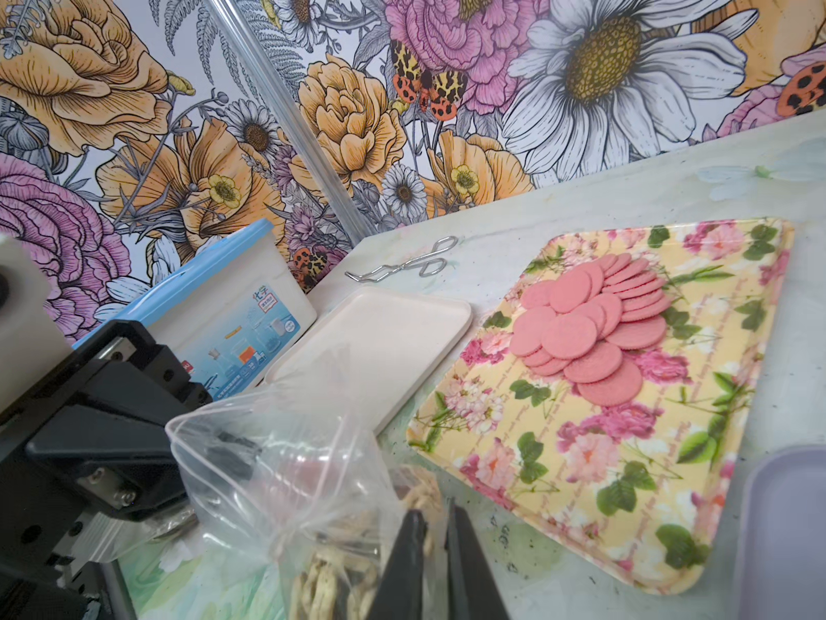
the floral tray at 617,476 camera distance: 21.1 cm
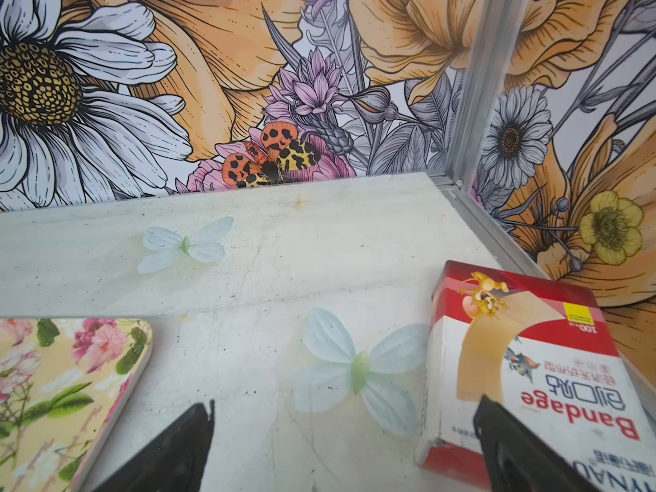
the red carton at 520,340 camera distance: 17.8 cm
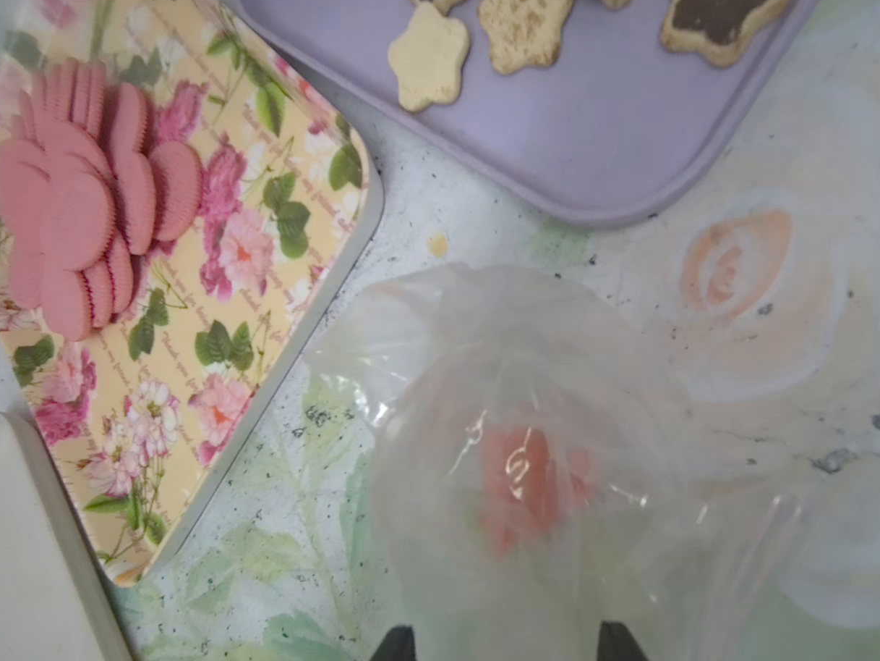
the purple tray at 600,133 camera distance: 14.9 cm
